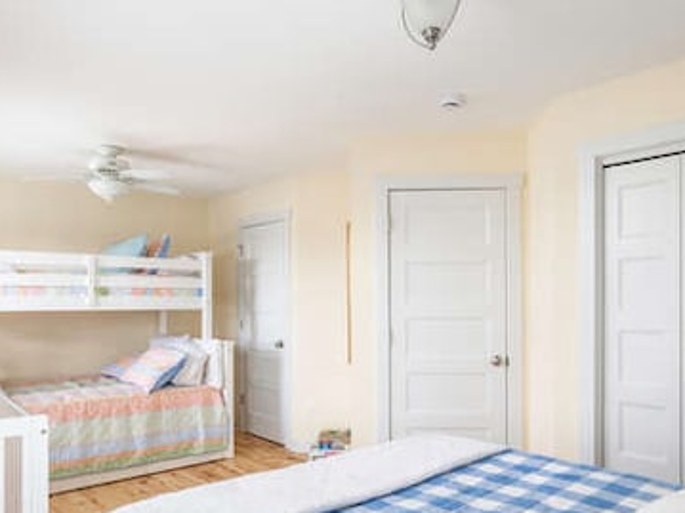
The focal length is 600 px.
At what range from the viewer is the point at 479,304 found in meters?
3.50

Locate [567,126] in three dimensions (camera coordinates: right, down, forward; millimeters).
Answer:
(1160, -659, 3094)

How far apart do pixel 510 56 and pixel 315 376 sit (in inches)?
112

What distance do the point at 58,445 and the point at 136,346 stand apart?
1.71 metres

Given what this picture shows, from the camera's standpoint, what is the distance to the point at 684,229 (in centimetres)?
266

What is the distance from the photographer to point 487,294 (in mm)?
3499

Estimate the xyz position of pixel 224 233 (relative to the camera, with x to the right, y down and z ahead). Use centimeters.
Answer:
(-112, -20, 577)

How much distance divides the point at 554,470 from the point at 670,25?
1.72 meters

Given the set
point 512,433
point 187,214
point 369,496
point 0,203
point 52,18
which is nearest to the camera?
point 369,496

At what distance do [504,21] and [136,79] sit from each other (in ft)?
5.39

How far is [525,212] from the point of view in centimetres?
346

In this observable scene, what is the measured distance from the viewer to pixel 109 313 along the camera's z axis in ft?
17.4

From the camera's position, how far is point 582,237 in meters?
2.97

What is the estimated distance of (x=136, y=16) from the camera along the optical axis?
7.36ft

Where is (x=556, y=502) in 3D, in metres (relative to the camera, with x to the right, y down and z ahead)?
(0.63, 0.72, 1.69)

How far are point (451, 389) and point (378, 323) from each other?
0.59 metres

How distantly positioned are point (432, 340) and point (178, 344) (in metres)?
2.29

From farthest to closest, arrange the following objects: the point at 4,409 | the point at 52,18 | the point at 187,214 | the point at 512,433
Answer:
1. the point at 187,214
2. the point at 512,433
3. the point at 4,409
4. the point at 52,18

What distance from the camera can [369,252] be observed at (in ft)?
12.1

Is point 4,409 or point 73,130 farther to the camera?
point 73,130

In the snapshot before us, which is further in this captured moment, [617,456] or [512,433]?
[512,433]

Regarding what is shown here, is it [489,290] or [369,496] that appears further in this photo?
[489,290]

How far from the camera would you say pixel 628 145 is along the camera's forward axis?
279 centimetres
